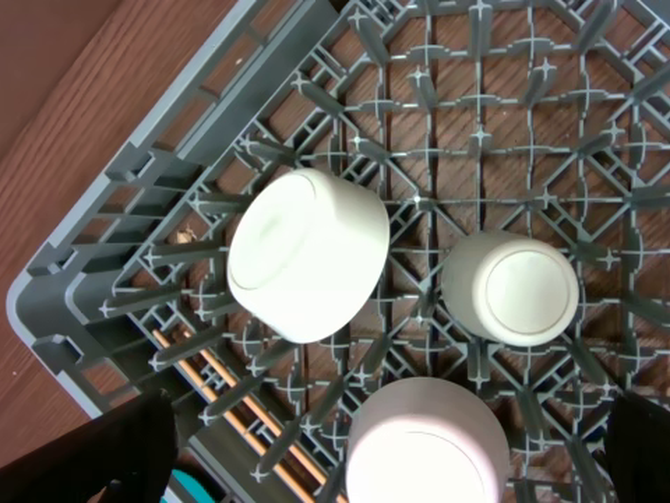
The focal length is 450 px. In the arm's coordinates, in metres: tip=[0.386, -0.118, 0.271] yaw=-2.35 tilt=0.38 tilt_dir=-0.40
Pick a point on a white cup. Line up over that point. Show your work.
White cup: at (311, 239)
Where the gripper would land: (439, 276)
Gap right in the image ≈ -0.071 m
Gap up in the image ≈ 0.028 m
Image right, in the arm's axes = (cos(yaw), sin(yaw)) = (cos(-2.35), sin(-2.35)) = (-0.703, -0.711)
Image up, in the arm's axes = (-sin(yaw), cos(yaw)) = (0.711, -0.703)
Move = gap right × image right + gap up × image up = -0.071 × (-0.703, -0.711) + 0.028 × (0.711, -0.703) = (0.070, 0.031) m
Target = tip + move = (0.386, -0.118) + (0.070, 0.031) = (0.456, -0.087) m
Length of the move = √(0.070² + 0.031²) = 0.077 m
Already lined up (within 0.02 m)? 0.077 ≥ 0.02, so no
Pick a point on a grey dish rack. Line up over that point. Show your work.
Grey dish rack: at (122, 306)
Where the gripper would land: (439, 276)
Gap right in the image ≈ -0.258 m
Gap up in the image ≈ -0.033 m
Image right, in the arm's axes = (cos(yaw), sin(yaw)) = (cos(-2.35), sin(-2.35)) = (-0.703, -0.711)
Image up, in the arm's axes = (-sin(yaw), cos(yaw)) = (0.711, -0.703)
Move = gap right × image right + gap up × image up = -0.258 × (-0.703, -0.711) + (-0.033) × (0.711, -0.703) = (0.158, 0.207) m
Target = tip + move = (0.386, -0.118) + (0.158, 0.207) = (0.544, 0.089) m
Length of the move = √(0.158² + 0.207²) = 0.260 m
Already lined up (within 0.02 m)? 0.260 ≥ 0.02, so no
